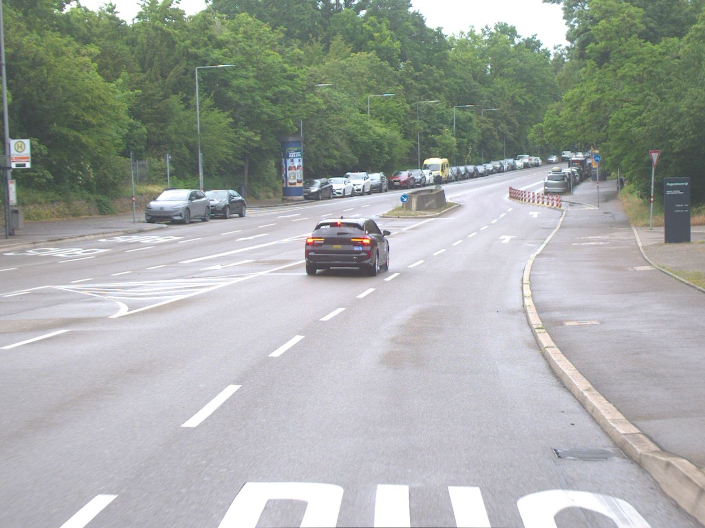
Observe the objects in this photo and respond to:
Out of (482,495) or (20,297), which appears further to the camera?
(20,297)

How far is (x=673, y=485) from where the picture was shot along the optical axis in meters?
9.14

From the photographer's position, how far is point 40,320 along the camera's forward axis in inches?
895

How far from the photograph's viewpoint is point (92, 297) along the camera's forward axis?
95.6 feet

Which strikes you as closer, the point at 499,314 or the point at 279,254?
the point at 499,314

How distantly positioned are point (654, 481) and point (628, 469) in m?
0.55

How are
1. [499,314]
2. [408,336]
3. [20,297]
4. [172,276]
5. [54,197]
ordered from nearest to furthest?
[408,336] → [499,314] → [20,297] → [172,276] → [54,197]

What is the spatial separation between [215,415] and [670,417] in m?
3.74

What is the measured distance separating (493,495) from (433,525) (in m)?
1.02

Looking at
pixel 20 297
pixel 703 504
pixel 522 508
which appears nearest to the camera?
pixel 703 504

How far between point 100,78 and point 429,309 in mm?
51433

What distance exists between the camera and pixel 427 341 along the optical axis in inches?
824

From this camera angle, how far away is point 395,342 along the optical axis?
2033 centimetres

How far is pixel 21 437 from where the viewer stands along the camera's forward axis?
11.2 meters

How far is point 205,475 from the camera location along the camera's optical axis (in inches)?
382

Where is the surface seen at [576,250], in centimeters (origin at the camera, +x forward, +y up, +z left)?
(4980, 44, -743)

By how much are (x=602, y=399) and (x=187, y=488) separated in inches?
214

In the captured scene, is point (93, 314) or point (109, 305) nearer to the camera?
point (93, 314)

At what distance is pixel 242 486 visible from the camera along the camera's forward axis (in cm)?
926

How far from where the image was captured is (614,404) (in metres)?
13.1

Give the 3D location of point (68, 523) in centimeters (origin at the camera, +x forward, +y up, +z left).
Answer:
(784, -134, 147)

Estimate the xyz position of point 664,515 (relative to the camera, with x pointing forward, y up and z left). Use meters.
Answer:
(8.47, -1.41, -1.76)

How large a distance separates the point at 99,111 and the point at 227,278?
38.1 metres
